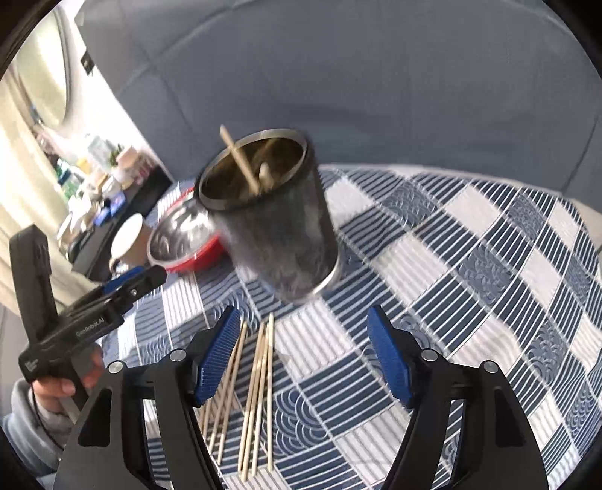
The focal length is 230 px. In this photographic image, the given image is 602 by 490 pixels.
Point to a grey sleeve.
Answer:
(23,418)

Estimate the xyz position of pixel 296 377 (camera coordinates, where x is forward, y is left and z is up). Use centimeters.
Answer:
(22.3, 0.4, -13.6)

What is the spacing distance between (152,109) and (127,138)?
170mm

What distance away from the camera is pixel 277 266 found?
21.0 cm

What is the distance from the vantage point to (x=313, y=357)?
0.756 feet

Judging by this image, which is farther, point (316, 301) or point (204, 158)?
point (204, 158)

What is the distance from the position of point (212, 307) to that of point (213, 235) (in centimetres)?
10.0

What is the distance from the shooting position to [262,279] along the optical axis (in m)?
0.24

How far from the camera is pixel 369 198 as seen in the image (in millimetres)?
331

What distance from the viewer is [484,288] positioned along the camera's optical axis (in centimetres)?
21.0

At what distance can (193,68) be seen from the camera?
25.8cm

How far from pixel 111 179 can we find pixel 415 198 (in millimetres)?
760

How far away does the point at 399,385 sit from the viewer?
0.235 ft

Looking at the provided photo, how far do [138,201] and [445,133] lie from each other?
65.4 cm

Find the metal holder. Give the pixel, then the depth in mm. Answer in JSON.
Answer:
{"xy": [271, 222], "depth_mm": 166}

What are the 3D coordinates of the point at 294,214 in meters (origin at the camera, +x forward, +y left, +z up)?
(0.171, 0.004, 0.027)

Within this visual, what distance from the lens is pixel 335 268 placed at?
0.28 meters

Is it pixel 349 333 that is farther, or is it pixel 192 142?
pixel 192 142

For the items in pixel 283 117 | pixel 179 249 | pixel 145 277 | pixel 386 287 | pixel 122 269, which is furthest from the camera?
pixel 122 269
